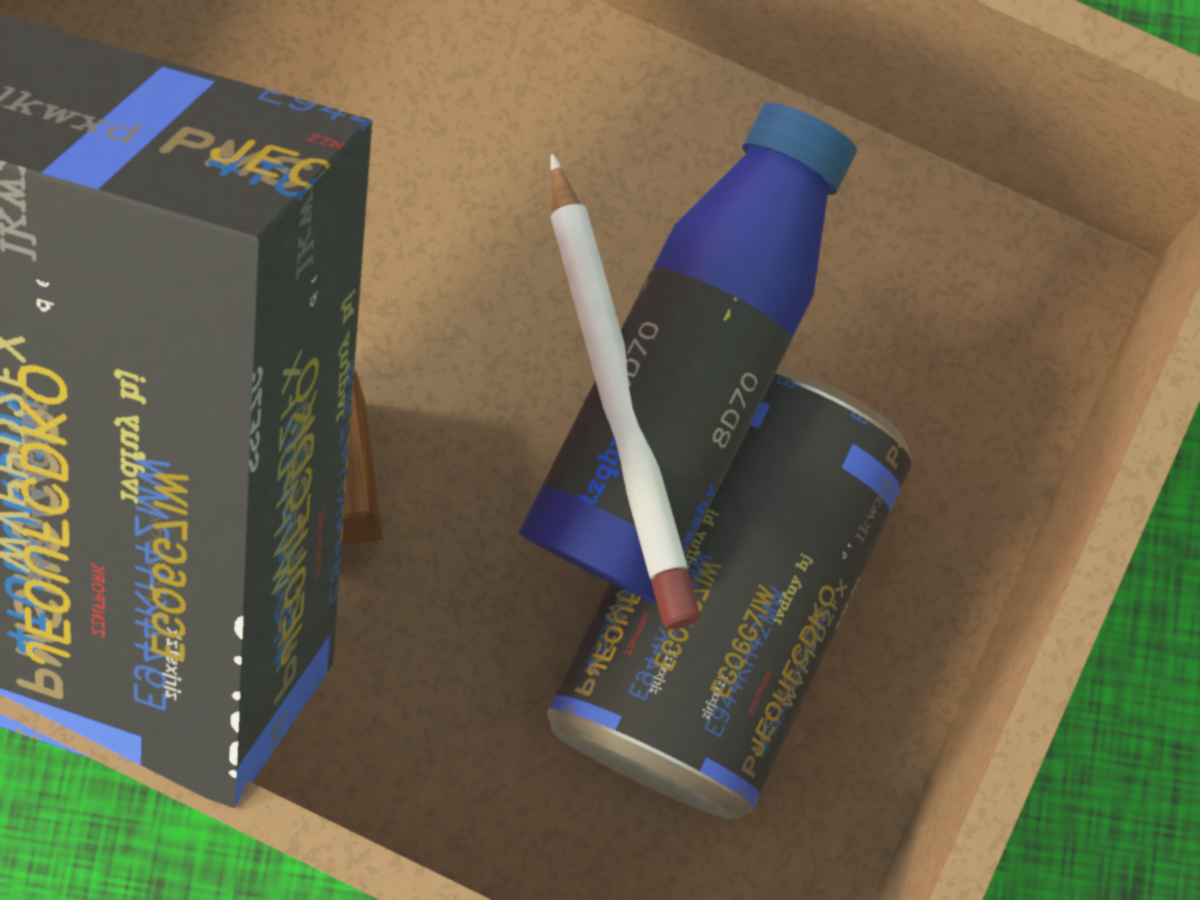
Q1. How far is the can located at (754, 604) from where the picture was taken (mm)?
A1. 675

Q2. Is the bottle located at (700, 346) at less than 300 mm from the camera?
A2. No

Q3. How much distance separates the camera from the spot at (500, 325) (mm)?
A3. 758

